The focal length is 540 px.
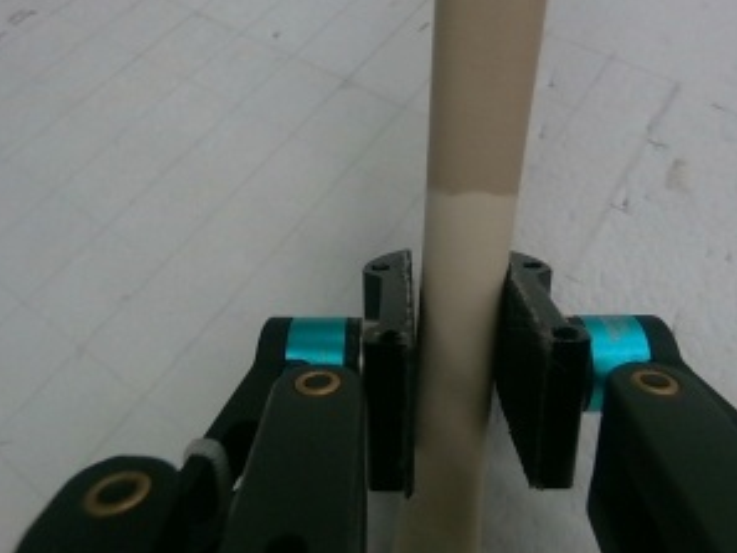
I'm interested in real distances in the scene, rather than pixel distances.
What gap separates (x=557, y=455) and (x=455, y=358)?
2.1cm

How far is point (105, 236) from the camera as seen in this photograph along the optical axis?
0.435ft

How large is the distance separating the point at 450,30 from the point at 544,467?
0.061 m

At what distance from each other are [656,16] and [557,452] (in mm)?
149

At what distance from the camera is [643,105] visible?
0.466 ft

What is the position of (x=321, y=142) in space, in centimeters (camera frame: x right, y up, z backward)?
(-1.2, 3.5, -14.3)

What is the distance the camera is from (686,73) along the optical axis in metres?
0.147

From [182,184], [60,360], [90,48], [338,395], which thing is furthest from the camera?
[90,48]

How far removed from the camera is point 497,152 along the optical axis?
0.074m

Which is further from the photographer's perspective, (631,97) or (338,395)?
(631,97)

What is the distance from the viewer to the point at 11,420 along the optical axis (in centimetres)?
11.2

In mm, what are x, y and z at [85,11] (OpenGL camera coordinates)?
(-90, 85, -176)

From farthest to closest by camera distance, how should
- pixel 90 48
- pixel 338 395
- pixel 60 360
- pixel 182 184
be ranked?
pixel 90 48
pixel 182 184
pixel 60 360
pixel 338 395

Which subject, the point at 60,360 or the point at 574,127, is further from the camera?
the point at 574,127

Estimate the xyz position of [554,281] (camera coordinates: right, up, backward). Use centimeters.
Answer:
(4.2, -0.1, -11.8)

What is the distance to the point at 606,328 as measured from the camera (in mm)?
77

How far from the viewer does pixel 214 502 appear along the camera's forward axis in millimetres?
64

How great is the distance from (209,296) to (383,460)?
0.064 metres

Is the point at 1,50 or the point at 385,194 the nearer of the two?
the point at 385,194

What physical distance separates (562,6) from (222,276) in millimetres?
132

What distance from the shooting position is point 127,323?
12.1 centimetres

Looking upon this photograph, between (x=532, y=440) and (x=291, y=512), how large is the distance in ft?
0.132

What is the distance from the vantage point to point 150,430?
109 mm
